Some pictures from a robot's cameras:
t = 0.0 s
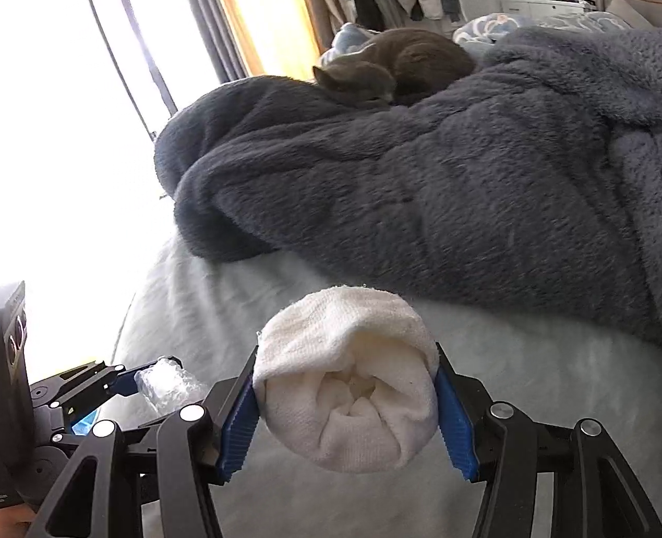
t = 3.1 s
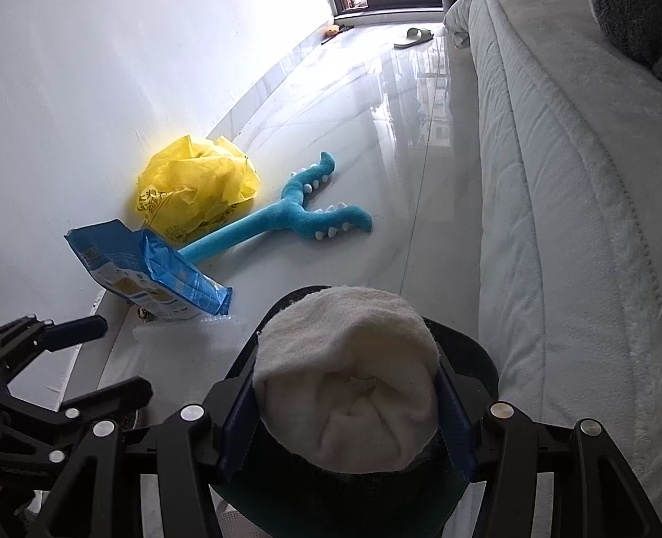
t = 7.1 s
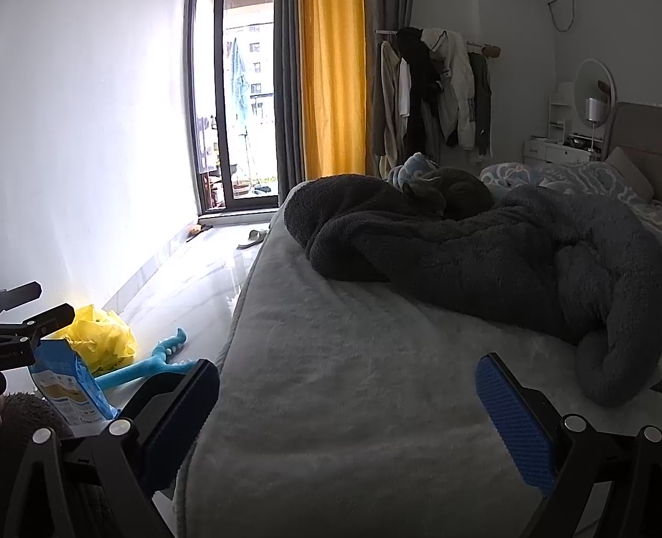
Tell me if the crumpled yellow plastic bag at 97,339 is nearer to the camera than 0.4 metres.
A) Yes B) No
B)
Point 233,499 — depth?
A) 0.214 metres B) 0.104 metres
A)
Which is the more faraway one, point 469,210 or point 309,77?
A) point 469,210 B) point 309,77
B)
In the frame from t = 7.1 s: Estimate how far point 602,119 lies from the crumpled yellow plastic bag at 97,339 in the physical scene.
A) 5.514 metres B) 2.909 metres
B)
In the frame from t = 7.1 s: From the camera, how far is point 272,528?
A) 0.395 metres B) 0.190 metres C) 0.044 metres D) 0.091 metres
B)
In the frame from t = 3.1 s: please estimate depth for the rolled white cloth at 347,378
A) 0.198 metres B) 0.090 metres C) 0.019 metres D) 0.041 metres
B)
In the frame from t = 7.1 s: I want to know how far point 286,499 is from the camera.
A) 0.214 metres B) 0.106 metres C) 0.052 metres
A)
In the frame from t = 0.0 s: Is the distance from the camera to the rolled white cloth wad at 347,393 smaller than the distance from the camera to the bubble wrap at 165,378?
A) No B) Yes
B)
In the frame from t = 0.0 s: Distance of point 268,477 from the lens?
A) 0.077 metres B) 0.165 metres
B)
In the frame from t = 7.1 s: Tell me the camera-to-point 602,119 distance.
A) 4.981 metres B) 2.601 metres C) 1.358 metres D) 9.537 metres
C)
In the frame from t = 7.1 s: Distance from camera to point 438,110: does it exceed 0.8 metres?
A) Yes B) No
A)
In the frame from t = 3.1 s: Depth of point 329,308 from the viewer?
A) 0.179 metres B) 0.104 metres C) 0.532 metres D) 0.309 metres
B)
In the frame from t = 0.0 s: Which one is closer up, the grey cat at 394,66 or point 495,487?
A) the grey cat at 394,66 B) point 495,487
B)
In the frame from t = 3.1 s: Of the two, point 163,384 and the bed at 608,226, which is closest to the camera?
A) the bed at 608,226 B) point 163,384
A)
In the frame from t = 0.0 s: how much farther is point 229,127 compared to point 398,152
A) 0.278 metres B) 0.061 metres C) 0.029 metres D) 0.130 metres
B)
